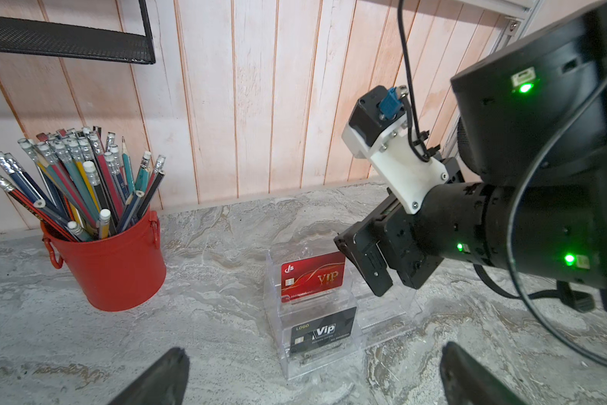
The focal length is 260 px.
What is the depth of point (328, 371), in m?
0.305
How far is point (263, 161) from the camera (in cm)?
52.4
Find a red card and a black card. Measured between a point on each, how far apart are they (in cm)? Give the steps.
Red card: pixel (313, 274), depth ~ 31.0 cm
Black card: pixel (328, 329), depth ~ 31.0 cm
Difference across the image ~ 6.4 cm
Depth difference = 31.0 - 31.0 = 0.0 cm
Distance = sqrt(difference across the image**2 + depth difference**2) = sqrt(6.4**2 + 0.0**2) = 6.4 cm
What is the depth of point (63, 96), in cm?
33.9
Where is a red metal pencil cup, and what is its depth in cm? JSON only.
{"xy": [116, 266], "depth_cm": 27.7}
